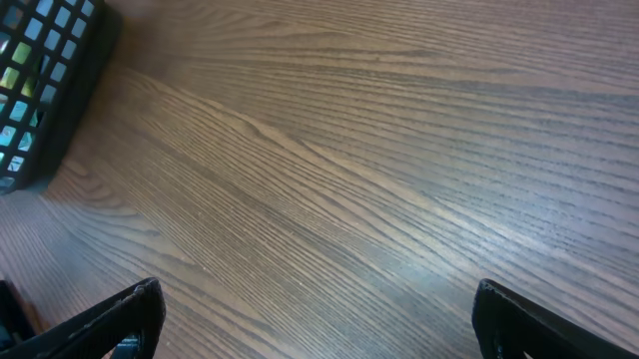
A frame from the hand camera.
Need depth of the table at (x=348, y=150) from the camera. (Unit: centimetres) About 29.9 centimetres from the camera.
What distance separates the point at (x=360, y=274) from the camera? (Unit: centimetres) 26.5 centimetres from the camera.
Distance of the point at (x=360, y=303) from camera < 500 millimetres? yes
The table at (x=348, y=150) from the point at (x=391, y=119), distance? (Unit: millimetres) Around 47 millimetres.
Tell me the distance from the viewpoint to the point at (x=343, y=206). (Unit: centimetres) The depth is 28.6 centimetres.
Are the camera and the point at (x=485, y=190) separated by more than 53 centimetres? no
